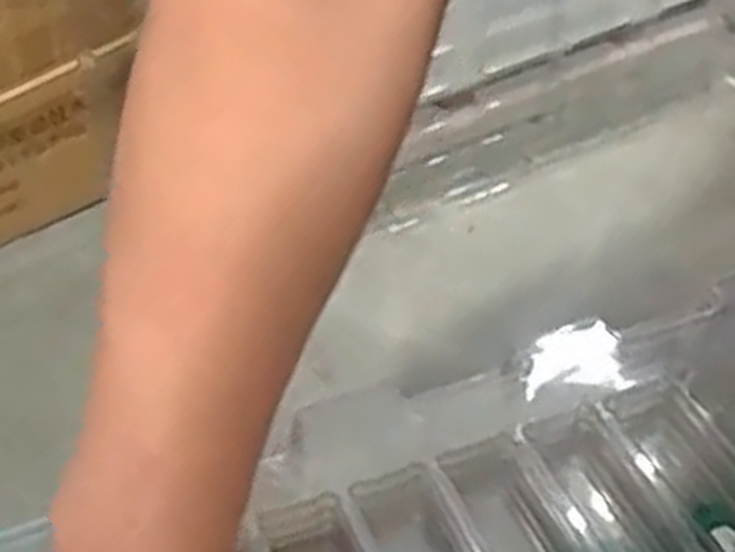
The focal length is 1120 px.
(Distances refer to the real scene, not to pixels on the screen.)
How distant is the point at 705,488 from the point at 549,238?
553 mm

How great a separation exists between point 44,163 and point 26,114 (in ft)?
0.19

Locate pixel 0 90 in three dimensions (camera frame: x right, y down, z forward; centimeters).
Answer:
(-29.5, -14.8, 86.4)

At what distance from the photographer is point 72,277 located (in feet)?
3.11

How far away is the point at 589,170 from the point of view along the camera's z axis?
1.07 meters

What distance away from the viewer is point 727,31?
1137mm

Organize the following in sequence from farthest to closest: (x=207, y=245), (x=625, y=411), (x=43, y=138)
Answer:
1. (x=43, y=138)
2. (x=625, y=411)
3. (x=207, y=245)

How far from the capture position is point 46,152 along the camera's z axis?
36.70 inches

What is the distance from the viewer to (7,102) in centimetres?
87.4

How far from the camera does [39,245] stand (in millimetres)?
982

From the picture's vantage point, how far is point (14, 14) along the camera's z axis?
32.74 inches

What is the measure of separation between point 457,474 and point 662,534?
81mm

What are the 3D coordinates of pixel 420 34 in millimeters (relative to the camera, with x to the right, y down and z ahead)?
(14, -63, 288)

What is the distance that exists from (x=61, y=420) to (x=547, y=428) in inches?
19.02

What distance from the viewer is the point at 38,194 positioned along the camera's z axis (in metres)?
0.95

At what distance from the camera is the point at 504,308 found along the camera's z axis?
0.98 m

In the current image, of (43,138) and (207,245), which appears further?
(43,138)

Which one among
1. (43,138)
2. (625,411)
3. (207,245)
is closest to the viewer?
(207,245)

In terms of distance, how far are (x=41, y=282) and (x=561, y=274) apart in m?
0.45

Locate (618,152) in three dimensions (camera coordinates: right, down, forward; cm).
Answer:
(23.5, -11.9, 108.8)

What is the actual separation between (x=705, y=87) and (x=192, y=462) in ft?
3.21
